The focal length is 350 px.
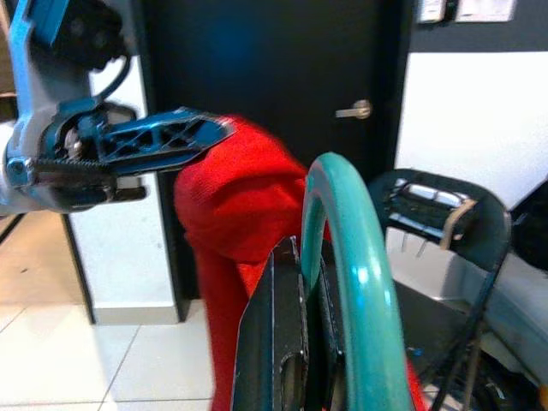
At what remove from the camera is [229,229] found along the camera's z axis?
0.17 meters

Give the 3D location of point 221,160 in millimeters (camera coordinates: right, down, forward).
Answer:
(-26, -19, 166)

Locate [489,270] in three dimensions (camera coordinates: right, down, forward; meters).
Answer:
(0.505, 0.165, 0.804)

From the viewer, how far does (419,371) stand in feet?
2.49

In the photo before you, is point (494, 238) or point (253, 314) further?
point (494, 238)

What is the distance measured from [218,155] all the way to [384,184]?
0.87 metres

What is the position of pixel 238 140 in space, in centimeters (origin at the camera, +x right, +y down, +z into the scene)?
(-1.8, -3.0, 17.2)

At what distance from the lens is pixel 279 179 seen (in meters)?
0.18

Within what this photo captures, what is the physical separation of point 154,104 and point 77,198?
93.9 centimetres

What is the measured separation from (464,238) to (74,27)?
90.0 centimetres

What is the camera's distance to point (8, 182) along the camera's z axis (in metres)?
0.19

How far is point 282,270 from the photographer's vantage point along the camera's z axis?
81mm

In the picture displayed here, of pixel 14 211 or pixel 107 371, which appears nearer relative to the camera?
pixel 14 211

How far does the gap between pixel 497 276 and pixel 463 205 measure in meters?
0.18

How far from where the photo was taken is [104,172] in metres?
0.19

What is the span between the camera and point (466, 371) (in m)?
0.91

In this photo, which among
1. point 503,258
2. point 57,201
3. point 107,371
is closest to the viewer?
point 57,201

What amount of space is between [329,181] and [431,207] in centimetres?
89.3

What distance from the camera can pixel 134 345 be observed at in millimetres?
1237

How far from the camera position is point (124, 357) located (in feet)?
3.90

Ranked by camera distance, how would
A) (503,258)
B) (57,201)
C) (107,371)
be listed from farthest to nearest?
(107,371) → (503,258) → (57,201)

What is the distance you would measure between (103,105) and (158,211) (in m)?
1.03

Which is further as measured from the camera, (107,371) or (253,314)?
(107,371)
